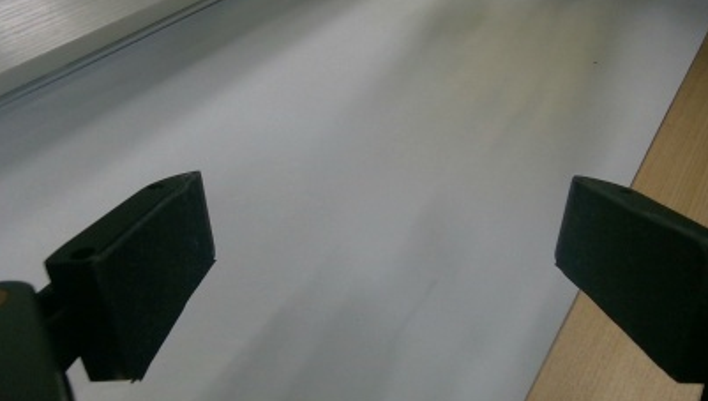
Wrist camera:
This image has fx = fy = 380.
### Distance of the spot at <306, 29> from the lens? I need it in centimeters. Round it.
23 cm.

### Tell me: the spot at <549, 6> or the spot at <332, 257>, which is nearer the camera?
The spot at <332, 257>.

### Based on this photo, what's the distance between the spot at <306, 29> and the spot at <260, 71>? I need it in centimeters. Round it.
5 cm.

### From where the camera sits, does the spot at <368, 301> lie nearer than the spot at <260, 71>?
Yes.

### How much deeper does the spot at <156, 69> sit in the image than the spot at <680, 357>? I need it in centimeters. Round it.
14 cm.

